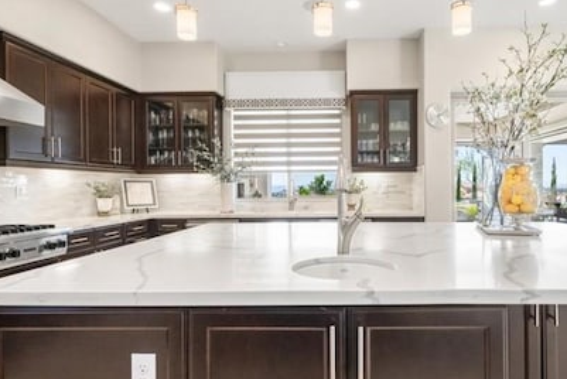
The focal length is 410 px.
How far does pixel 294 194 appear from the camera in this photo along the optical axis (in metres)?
5.37

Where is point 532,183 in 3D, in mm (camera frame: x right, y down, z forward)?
(1245, -33, 1901)

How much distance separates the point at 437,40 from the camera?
14.1ft

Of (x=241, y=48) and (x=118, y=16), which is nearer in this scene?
(x=118, y=16)

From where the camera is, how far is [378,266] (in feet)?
4.55

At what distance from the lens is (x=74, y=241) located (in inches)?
133

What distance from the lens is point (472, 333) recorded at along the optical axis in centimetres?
108

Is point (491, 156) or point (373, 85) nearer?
point (491, 156)

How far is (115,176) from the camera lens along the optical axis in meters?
5.12

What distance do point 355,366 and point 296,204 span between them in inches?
167

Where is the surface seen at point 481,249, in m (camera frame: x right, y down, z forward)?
(0.82, 0.25, 1.59)

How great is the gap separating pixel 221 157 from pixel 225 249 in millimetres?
3431

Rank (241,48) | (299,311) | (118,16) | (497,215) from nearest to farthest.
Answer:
(299,311) < (497,215) < (118,16) < (241,48)

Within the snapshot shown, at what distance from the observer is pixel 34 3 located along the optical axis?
347 centimetres

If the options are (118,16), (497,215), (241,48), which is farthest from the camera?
(241,48)

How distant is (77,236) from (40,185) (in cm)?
93

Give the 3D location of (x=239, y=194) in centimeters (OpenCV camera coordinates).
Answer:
(-55, 6, 550)

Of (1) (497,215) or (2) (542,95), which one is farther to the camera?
(1) (497,215)

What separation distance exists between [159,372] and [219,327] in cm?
21

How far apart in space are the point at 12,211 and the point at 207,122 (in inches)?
84.9

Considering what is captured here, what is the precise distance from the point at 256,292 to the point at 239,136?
4551 millimetres

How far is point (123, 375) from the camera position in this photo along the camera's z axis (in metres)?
1.20

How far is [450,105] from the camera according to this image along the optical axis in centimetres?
429
